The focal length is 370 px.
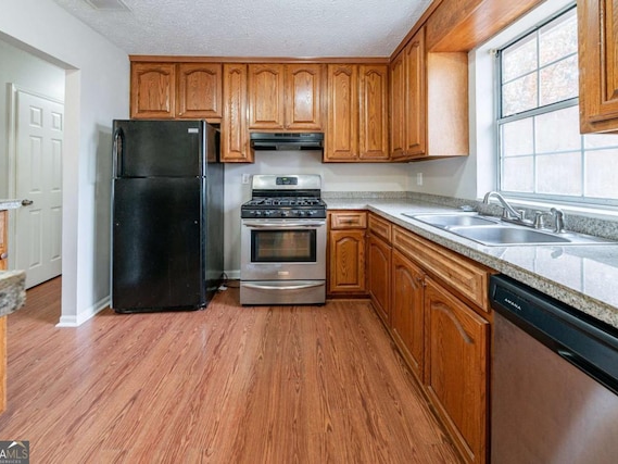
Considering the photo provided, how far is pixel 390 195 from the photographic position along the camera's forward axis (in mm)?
4024

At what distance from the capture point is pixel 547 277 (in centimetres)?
90

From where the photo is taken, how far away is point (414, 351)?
6.42 ft

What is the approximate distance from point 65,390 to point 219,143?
2.43m

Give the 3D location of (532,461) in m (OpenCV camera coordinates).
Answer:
(0.57, 0.59, 0.96)

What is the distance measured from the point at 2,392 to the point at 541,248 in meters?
2.25

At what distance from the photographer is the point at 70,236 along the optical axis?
2.82 metres

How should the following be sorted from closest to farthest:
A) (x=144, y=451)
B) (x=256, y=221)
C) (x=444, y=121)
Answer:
(x=144, y=451) < (x=444, y=121) < (x=256, y=221)

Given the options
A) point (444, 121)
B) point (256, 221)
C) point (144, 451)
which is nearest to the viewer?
point (144, 451)

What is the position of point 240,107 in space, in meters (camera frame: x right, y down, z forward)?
(-0.66, -1.21, 3.59)

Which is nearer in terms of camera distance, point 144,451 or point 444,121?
point 144,451

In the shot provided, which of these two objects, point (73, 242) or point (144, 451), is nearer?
point (144, 451)

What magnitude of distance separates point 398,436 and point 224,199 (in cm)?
299

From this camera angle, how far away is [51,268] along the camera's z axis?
4.13 metres

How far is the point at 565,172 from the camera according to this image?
76.5 inches

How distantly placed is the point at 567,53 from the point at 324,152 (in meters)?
2.12

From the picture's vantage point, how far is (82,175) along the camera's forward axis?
2855 mm

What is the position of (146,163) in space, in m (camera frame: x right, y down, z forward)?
(-1.32, -0.55, 2.99)

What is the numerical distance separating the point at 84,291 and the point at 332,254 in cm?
204

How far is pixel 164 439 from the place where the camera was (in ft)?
5.06

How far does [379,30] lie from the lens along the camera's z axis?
9.78ft

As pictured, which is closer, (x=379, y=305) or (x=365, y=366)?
(x=365, y=366)

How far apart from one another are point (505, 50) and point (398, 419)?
7.64ft
